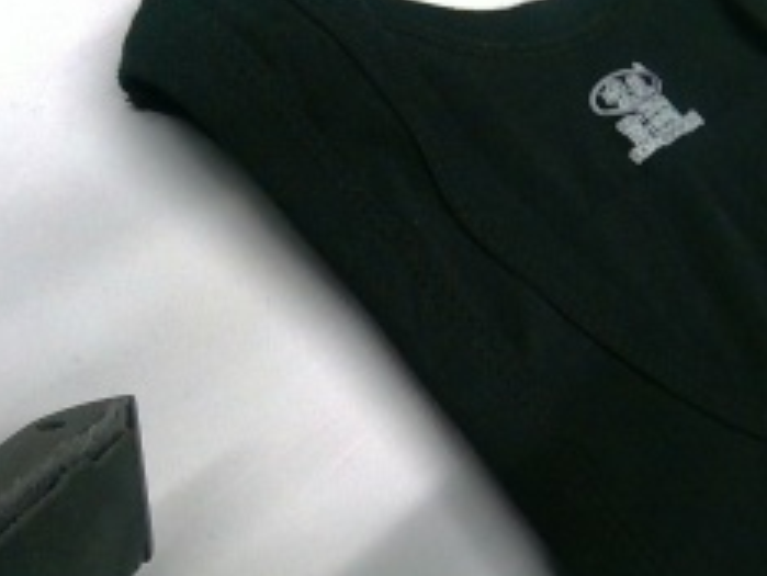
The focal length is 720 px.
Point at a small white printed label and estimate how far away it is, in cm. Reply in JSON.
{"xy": [643, 113], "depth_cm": 17.4}
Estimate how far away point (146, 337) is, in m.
0.121
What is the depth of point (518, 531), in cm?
12.9
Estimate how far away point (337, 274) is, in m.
0.131
